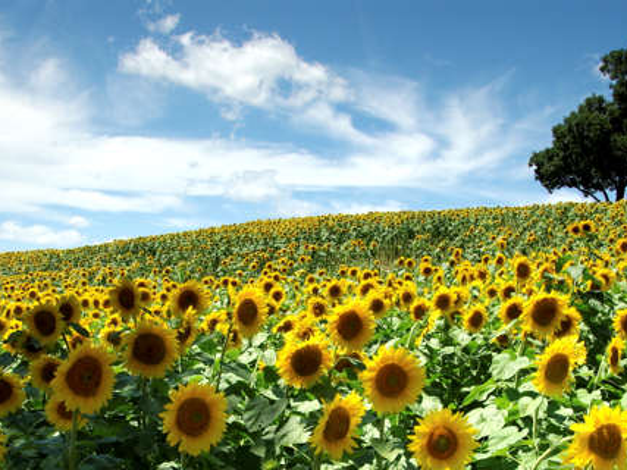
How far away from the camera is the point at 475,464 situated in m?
3.16

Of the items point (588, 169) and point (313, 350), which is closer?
point (313, 350)

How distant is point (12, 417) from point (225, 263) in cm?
1560

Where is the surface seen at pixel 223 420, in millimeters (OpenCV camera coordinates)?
(-390, 815, 2406)

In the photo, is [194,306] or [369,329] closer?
[369,329]

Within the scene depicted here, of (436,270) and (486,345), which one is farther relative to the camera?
(436,270)

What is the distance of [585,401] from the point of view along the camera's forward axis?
319 cm

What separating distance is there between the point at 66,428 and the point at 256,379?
1.03m

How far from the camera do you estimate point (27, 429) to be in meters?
2.91

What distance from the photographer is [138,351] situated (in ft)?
8.63

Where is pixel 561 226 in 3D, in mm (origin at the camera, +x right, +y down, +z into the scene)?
(8953, -282, 19464)

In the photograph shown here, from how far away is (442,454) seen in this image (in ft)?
7.06

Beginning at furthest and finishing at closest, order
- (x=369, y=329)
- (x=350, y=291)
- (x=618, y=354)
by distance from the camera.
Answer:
(x=350, y=291) → (x=618, y=354) → (x=369, y=329)

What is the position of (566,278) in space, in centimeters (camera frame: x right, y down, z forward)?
(219, 38, 469)

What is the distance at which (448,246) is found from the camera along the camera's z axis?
760 inches

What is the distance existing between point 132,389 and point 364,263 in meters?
15.2

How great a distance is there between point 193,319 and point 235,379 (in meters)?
0.63

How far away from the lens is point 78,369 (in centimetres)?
246

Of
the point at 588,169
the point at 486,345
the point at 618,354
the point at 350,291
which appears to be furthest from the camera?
the point at 588,169

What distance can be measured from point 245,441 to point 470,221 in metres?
21.4

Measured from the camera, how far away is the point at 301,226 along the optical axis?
82.4 ft

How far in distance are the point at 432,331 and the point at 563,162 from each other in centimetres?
4518

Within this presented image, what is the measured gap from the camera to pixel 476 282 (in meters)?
6.19
